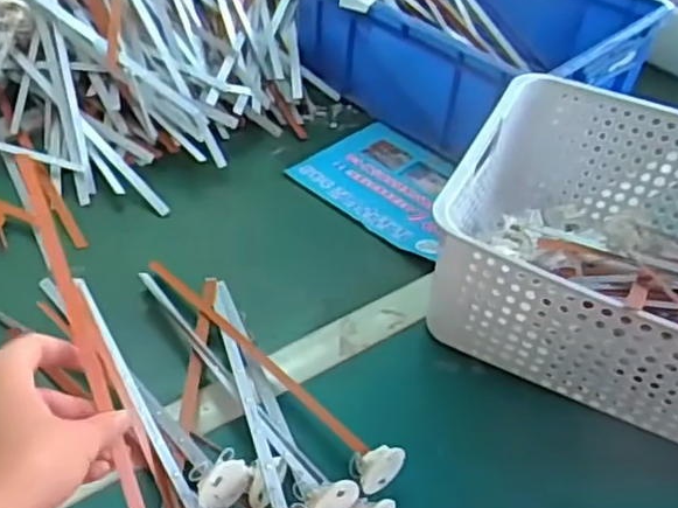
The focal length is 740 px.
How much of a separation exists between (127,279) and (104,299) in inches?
1.16

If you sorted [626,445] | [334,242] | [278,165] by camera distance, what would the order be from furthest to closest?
[278,165], [334,242], [626,445]

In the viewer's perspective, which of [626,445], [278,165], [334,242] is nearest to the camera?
[626,445]

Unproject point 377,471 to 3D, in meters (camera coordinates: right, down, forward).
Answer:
(0.026, 0.151, 0.507)

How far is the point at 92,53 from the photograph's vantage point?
808 millimetres

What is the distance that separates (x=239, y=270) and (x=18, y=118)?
319 millimetres

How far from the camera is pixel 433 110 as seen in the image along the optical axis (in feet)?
2.756

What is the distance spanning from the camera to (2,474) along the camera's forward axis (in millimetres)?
317

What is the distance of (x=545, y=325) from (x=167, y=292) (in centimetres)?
30.8

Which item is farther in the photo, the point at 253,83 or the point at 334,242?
the point at 253,83

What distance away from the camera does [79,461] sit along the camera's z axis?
35.0 cm

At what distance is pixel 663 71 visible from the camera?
1088mm

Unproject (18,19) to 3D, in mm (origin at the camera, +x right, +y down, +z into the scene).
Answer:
(-348, -250, 808)

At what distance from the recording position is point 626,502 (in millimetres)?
543

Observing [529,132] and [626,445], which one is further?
[529,132]

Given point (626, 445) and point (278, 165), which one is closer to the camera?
point (626, 445)

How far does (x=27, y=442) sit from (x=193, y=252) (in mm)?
372

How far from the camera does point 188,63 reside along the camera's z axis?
814mm

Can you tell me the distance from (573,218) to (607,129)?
3.33 inches

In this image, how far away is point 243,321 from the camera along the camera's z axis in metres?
0.627

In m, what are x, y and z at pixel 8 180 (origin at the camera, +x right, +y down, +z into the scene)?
(-0.331, -0.072, 0.730)

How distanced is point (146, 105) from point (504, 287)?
437mm

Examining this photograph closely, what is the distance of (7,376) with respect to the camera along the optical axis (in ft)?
1.171
